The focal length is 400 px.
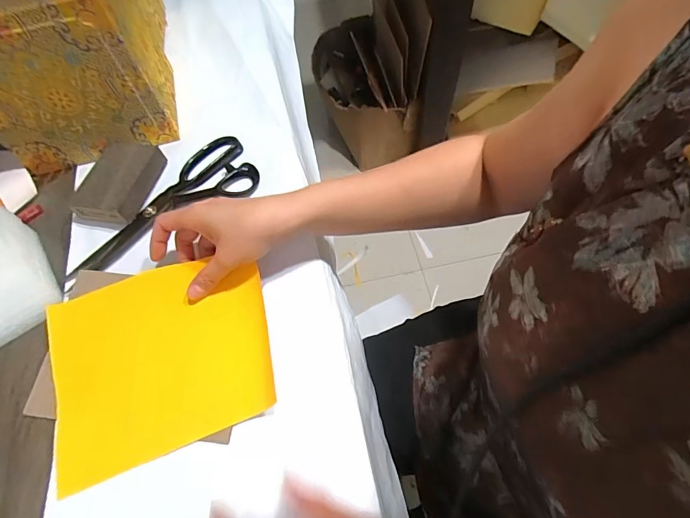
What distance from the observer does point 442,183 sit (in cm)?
38.9

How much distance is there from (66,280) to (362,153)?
1059 mm

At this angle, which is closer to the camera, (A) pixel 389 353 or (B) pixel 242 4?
(A) pixel 389 353

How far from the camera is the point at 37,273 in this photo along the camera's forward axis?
404mm

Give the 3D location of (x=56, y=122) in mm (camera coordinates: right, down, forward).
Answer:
(-325, -153, 453)

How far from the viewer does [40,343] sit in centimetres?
39.4

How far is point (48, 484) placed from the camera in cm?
33.7

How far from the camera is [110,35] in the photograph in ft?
1.29

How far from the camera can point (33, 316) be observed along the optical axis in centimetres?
40.3

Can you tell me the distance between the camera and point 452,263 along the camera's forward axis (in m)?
1.19

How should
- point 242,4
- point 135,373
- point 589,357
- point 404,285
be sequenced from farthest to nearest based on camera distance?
point 404,285
point 242,4
point 135,373
point 589,357

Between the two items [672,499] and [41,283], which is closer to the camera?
[672,499]

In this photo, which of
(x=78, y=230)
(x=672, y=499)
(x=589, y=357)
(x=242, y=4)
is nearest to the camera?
(x=672, y=499)

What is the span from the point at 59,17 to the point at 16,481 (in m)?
0.41

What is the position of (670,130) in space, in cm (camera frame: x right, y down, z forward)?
(14.3, -5.6, 17.6)

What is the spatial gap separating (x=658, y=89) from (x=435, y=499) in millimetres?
428

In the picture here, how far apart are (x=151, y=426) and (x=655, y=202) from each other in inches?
15.32

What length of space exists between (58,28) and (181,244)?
226mm

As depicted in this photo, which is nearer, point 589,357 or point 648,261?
point 648,261

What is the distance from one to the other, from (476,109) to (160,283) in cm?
123.1

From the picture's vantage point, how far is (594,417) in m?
0.20

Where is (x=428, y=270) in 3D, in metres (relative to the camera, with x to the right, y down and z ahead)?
(0.250, 0.035, 1.195)

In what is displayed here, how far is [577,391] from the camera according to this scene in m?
0.21
